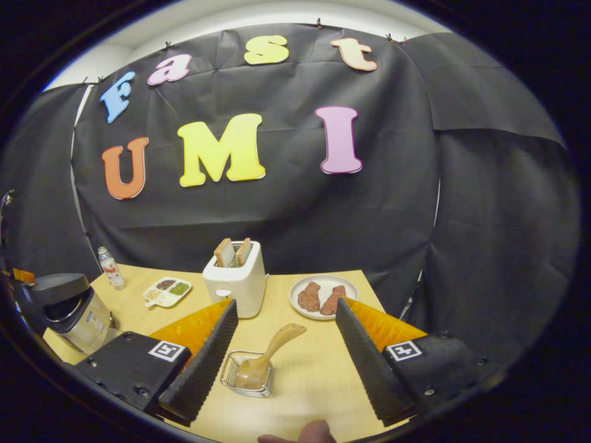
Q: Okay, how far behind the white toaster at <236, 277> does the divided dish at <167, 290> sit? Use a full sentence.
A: Compared with the white toaster at <236, 277>, the divided dish at <167, 290> is farther from the lens by 12.1 cm.
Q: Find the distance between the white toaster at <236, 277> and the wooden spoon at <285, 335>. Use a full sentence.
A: Measured in 3D, the distance from the white toaster at <236, 277> to the wooden spoon at <285, 335> is 22.4 cm.
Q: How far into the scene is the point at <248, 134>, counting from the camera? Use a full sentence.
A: From the look of it, the point at <248, 134> is 69.3 cm from the camera.
